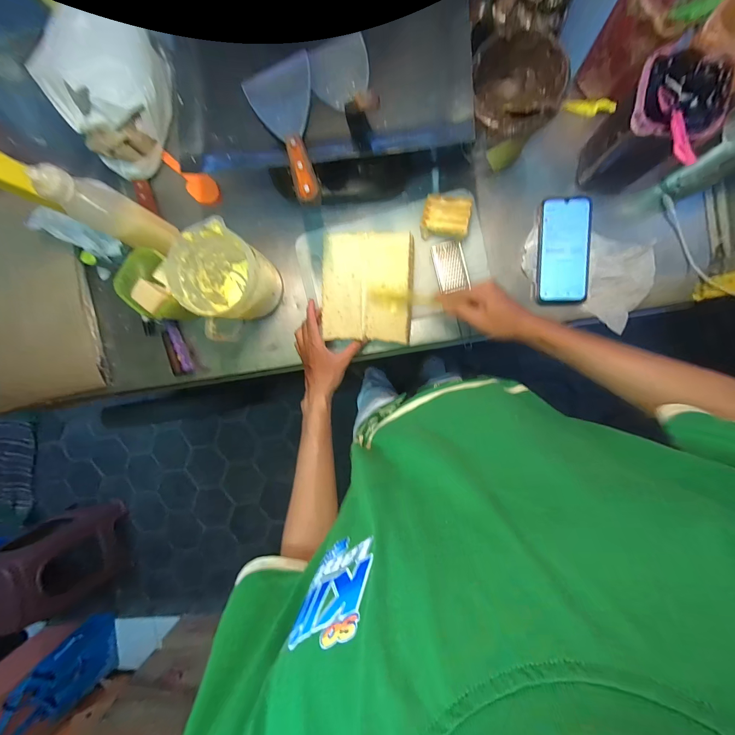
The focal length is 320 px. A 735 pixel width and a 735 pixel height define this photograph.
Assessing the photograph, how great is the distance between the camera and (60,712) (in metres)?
1.266

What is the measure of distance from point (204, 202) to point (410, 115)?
409 millimetres

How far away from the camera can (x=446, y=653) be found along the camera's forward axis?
0.152 meters

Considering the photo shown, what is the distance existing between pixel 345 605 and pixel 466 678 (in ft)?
0.272

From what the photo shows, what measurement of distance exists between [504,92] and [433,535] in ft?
1.999

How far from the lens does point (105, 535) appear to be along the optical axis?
1455 millimetres

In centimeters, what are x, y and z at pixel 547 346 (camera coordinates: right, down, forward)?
(23.8, -2.8, 41.8)

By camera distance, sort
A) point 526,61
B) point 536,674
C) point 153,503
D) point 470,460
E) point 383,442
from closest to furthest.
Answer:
1. point 536,674
2. point 470,460
3. point 383,442
4. point 526,61
5. point 153,503

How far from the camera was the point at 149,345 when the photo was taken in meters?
0.675

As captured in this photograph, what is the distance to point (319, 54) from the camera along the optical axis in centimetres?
42.2

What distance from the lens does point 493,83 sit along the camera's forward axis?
1.558 ft

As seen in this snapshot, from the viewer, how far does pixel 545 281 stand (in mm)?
530

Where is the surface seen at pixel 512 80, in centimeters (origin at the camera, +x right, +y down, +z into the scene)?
(21.8, -43.1, 47.3)

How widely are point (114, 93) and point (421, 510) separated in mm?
708

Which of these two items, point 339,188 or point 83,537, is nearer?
point 339,188

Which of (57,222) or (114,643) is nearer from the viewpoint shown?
(57,222)

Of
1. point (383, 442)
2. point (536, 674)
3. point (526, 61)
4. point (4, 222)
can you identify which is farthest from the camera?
point (4, 222)

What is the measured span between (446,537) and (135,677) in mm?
1811

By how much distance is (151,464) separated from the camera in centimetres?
152.2

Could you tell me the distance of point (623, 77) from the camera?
1.485ft

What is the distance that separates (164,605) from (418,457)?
1.896m

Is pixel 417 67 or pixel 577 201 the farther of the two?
pixel 577 201

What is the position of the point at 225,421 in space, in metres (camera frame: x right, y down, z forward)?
(-0.664, 0.255, 1.475)
